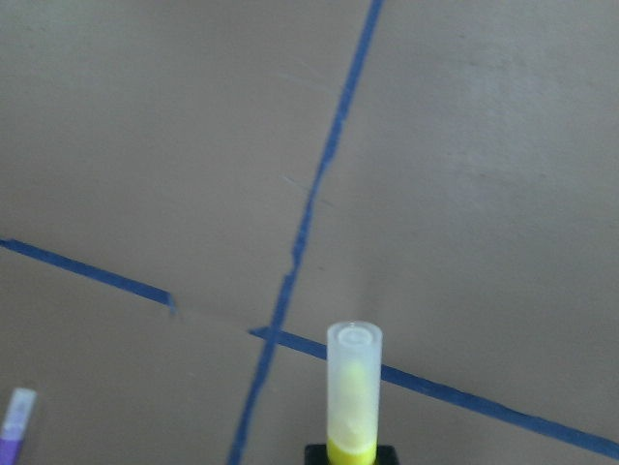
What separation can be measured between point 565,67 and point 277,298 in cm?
27.9

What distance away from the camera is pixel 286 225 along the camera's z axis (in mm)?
351

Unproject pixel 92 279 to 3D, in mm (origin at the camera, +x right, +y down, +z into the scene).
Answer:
(-182, 40, 373)

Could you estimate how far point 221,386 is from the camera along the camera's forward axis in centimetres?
33.2

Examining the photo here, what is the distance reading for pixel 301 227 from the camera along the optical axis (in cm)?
34.8

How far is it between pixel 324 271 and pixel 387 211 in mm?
66

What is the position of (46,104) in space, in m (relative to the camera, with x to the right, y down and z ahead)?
(-0.251, -0.120, 0.424)

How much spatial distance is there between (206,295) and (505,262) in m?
0.223

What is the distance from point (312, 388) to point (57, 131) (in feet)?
1.073

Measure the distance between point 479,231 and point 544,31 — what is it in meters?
0.167

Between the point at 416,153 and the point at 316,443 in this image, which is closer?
the point at 316,443

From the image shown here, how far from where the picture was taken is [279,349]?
0.331 m

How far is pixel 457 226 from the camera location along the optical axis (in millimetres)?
326

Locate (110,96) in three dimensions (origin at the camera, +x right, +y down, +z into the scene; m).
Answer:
(-0.184, -0.124, 0.411)

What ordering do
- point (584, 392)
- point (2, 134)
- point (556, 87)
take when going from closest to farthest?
point (584, 392)
point (556, 87)
point (2, 134)

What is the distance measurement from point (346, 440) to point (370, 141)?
0.815ft

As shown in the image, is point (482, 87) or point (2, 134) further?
point (2, 134)

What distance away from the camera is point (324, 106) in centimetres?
36.8

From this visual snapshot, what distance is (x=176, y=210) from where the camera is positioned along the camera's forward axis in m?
0.372

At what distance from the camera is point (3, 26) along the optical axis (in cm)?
45.8

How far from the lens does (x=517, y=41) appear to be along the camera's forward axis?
1.142 ft

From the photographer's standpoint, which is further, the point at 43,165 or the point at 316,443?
the point at 43,165

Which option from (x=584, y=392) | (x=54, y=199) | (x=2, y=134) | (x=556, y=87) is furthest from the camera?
(x=2, y=134)
